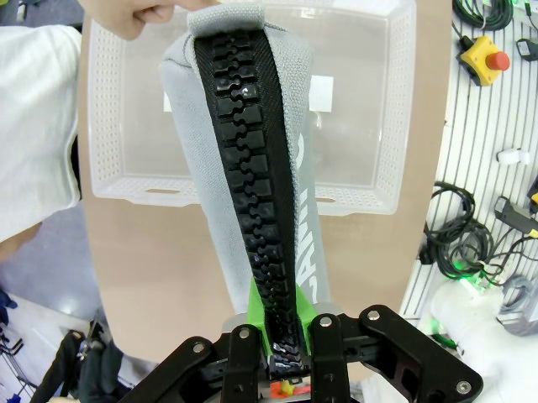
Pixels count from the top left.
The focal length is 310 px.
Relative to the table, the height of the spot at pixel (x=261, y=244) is 35 centimeters.
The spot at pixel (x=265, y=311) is 34 centimeters above the table.
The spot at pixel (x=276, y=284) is 34 centimeters above the table.
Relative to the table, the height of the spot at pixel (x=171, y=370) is 37 centimeters.
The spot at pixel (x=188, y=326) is 0 centimeters above the table.
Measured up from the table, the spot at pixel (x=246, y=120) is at 35 centimeters.
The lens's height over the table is 44 centimeters.
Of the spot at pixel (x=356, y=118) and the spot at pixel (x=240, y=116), the spot at pixel (x=240, y=116) is higher.
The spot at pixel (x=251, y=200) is 35 centimeters above the table.
